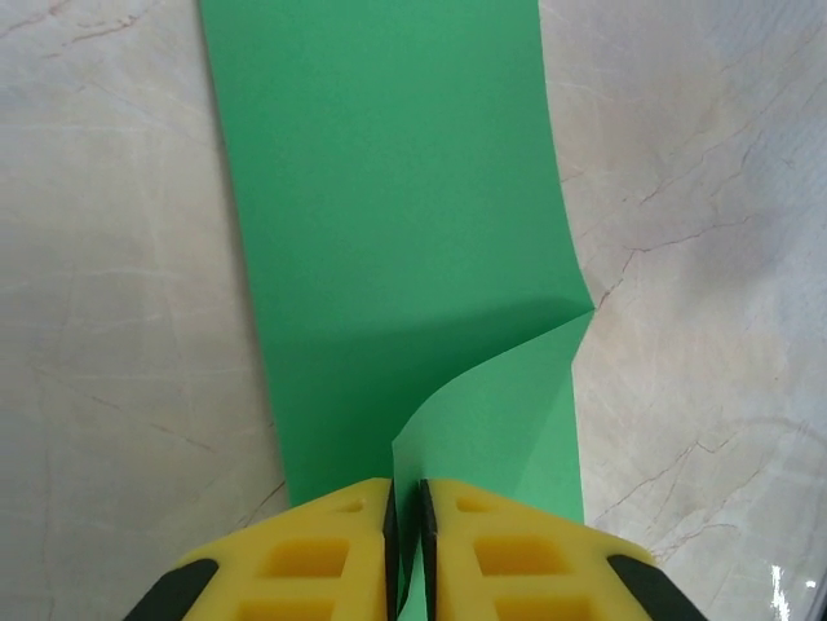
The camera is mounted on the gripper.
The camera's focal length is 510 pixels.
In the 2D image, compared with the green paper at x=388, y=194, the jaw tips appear lower.
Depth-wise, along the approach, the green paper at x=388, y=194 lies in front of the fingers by 2 in.
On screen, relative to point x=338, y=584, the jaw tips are higher.
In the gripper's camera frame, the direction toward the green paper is up.
